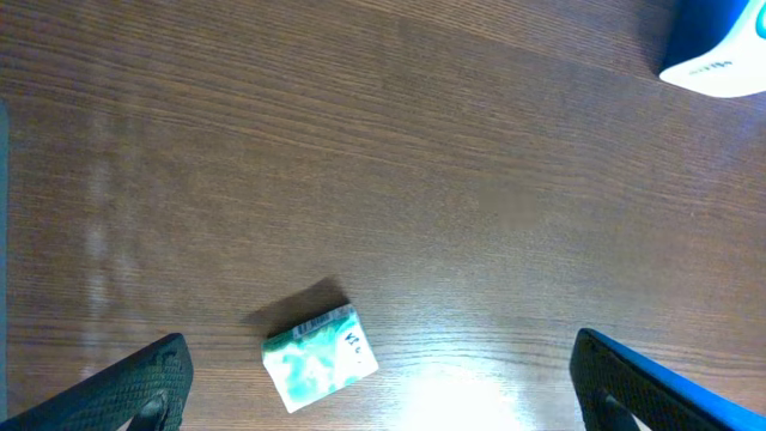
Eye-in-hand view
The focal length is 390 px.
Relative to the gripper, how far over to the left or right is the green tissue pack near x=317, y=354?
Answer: 4.7 centimeters to the left or so.
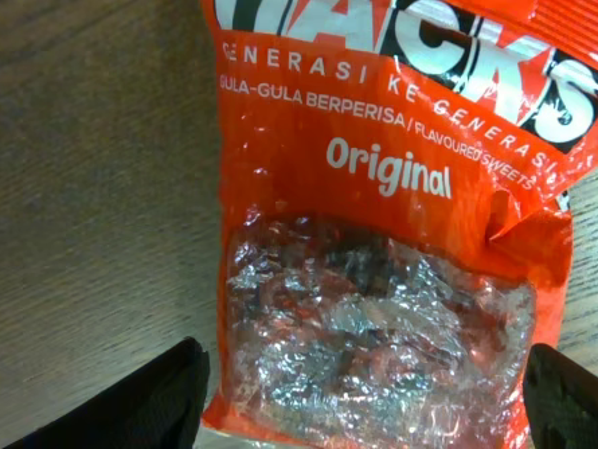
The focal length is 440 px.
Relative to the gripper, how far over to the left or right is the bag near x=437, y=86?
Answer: 1.5 centimeters to the right or so.
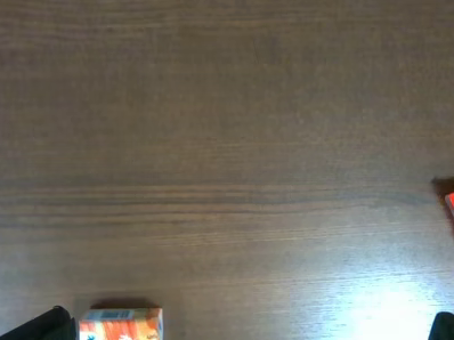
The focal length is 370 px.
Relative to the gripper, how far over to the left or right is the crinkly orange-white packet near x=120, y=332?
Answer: 12.1 centimeters to the left or so.
